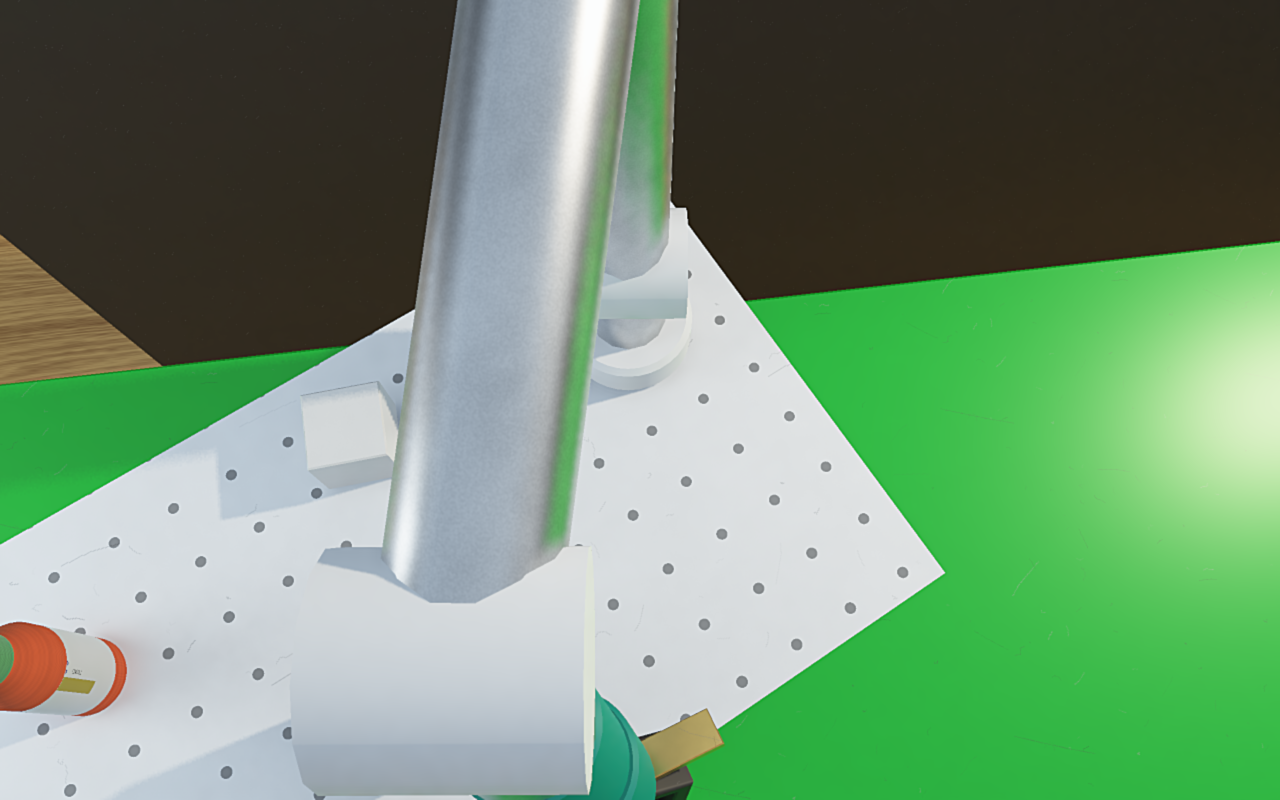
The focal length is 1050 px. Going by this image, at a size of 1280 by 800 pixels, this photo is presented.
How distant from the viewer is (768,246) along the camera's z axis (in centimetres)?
122.1

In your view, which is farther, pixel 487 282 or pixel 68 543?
pixel 68 543

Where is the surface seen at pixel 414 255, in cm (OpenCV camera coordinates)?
(-24.5, -15.7, 113.7)

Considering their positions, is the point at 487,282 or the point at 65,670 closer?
the point at 487,282

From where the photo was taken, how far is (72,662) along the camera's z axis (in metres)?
0.596

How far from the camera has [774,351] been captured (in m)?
0.728

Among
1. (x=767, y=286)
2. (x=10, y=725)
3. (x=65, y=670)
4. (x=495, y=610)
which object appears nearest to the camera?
(x=495, y=610)

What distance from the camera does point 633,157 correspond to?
0.503 metres

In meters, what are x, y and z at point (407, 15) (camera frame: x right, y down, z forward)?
(-0.173, -0.287, 0.781)

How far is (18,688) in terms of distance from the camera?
56.2 centimetres

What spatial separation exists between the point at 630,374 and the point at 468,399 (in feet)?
1.398

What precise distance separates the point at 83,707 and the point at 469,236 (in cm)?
51.3

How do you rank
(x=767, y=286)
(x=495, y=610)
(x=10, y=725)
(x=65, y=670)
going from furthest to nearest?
1. (x=767, y=286)
2. (x=10, y=725)
3. (x=65, y=670)
4. (x=495, y=610)

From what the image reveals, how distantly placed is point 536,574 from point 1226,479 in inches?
23.66

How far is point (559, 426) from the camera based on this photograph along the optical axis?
273mm

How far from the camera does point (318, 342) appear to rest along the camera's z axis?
1.324 metres

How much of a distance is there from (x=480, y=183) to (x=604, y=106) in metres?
0.040

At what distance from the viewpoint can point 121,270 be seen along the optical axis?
1091mm

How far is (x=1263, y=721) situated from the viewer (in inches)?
25.57

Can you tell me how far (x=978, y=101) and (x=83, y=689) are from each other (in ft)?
2.852

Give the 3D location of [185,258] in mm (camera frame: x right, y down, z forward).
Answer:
(-470, -146, 1083)

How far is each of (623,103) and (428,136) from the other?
68.4 cm

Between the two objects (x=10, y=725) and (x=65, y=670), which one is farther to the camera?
(x=10, y=725)
